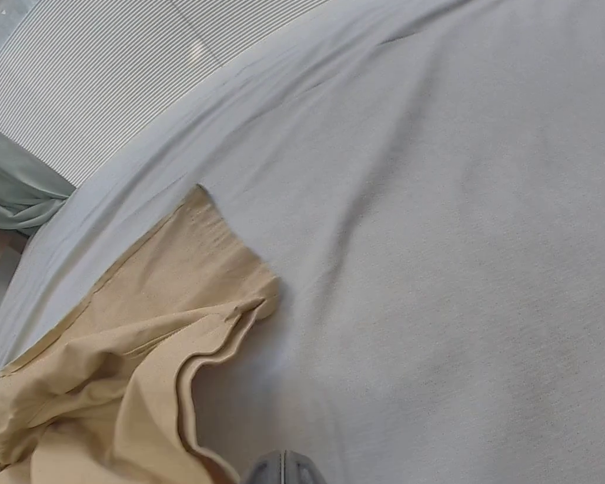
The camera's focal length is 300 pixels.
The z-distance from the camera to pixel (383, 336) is 15.0 cm.
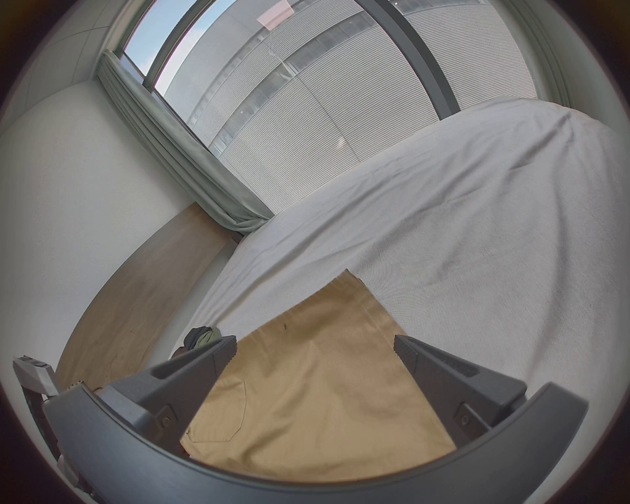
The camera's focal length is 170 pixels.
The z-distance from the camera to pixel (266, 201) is 119.8 cm.
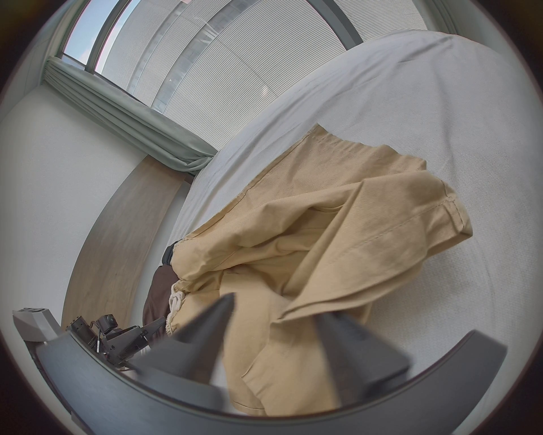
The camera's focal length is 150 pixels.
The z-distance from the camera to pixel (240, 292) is 15.4 cm.
